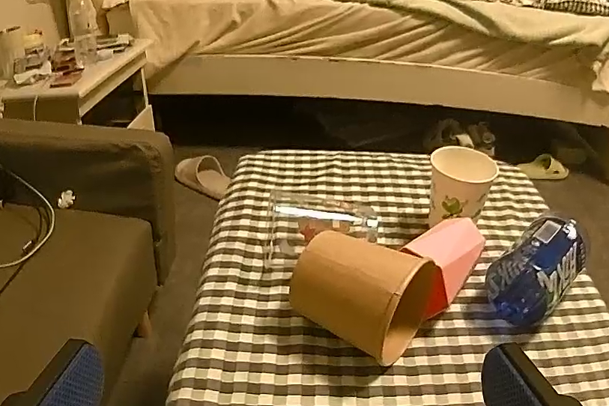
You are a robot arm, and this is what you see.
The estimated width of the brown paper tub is 7.2 centimetres.
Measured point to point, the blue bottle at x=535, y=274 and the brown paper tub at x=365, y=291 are 14.7 centimetres apart.
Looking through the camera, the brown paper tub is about 30.9 centimetres away.
